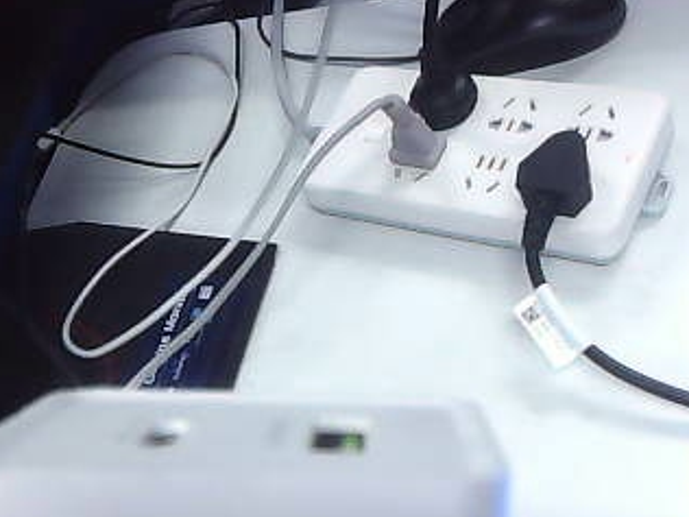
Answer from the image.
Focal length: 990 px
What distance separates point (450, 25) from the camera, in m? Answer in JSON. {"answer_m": 0.584}
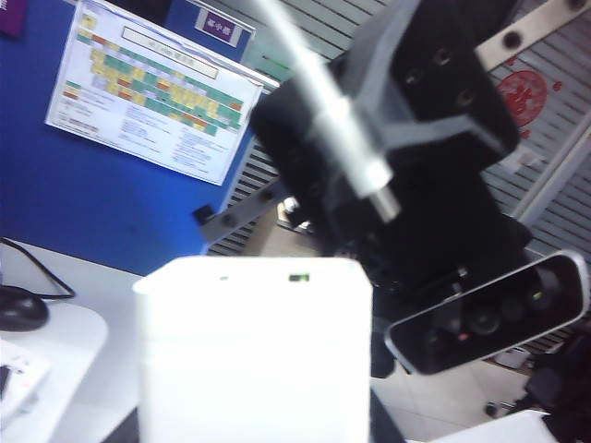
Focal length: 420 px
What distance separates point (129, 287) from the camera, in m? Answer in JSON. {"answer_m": 0.812}
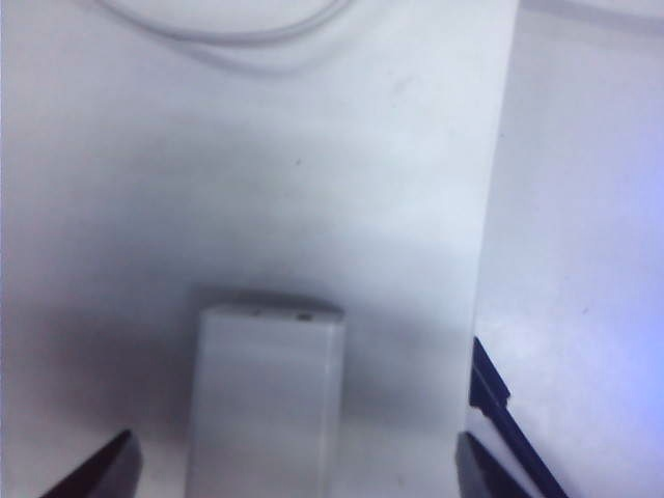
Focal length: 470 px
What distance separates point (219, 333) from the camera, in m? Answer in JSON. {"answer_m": 0.135}
